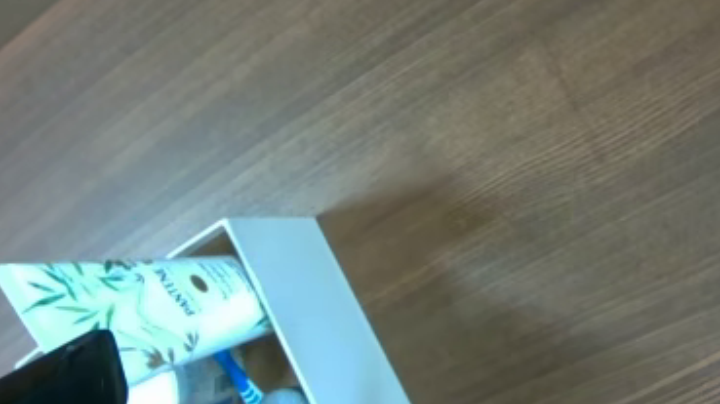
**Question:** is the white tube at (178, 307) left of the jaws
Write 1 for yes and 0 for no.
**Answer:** 1

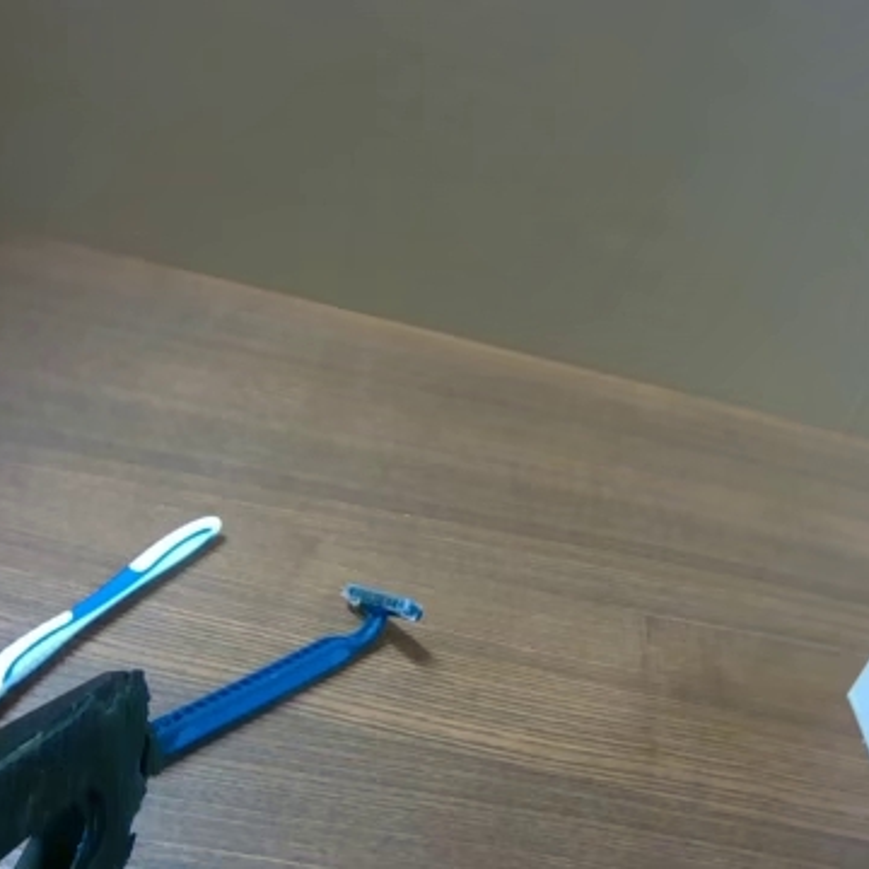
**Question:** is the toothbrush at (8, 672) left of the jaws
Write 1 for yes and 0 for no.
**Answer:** 1

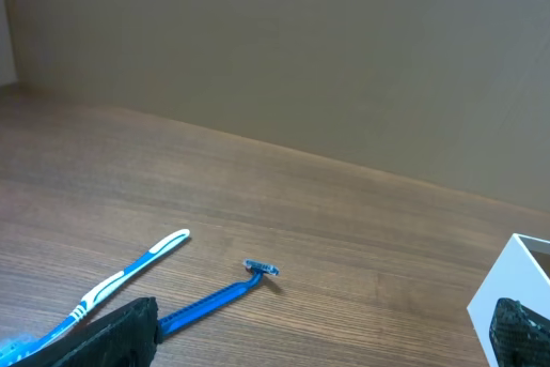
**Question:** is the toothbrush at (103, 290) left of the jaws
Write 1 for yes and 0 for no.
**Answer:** 1

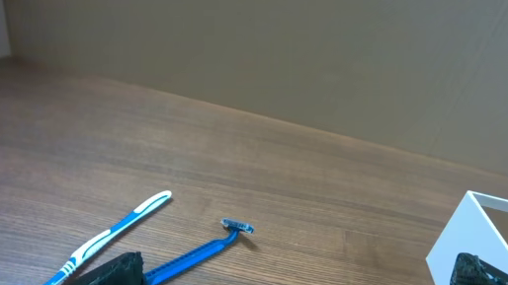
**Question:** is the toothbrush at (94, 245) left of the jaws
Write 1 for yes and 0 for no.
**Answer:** 1

